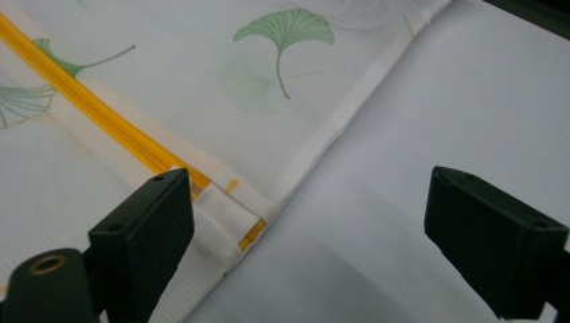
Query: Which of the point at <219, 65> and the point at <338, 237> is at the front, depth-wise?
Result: I'd say the point at <338, 237>.
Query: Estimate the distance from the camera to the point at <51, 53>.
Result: The depth is 168 mm.
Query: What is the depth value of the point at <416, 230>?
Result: Looks like 150 mm.
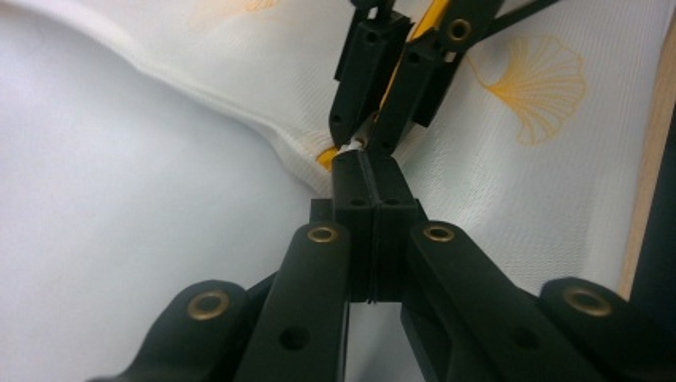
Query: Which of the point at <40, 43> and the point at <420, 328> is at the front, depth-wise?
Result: I'd say the point at <420, 328>.
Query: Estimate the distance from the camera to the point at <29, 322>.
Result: The depth is 98 mm.
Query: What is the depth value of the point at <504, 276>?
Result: Looks like 50 mm.
